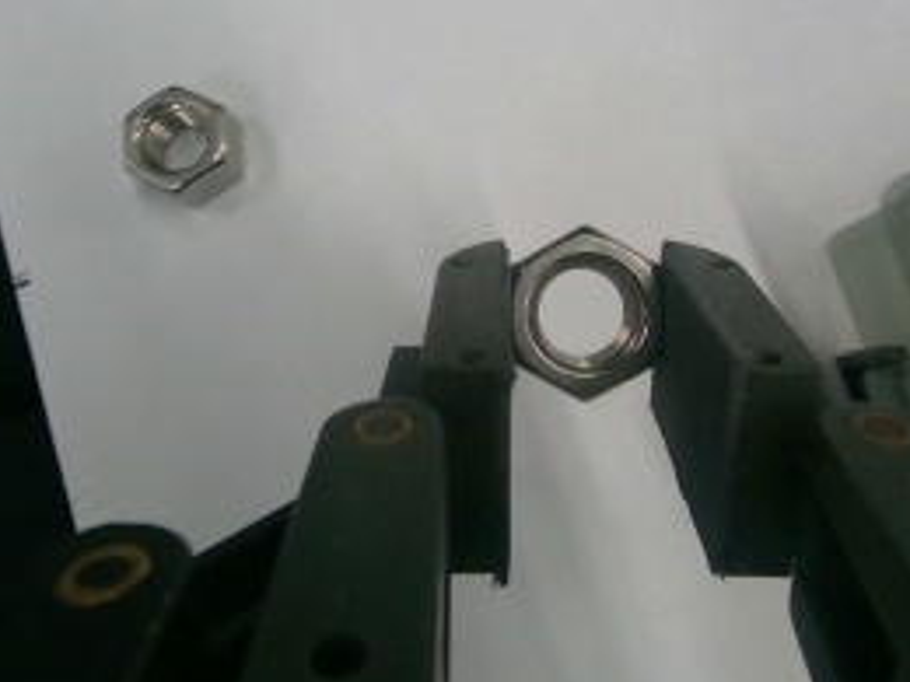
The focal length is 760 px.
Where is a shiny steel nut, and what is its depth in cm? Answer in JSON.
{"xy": [183, 134], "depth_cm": 16.4}
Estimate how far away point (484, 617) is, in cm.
15.1
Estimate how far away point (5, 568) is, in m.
0.243
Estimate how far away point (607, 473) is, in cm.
15.6
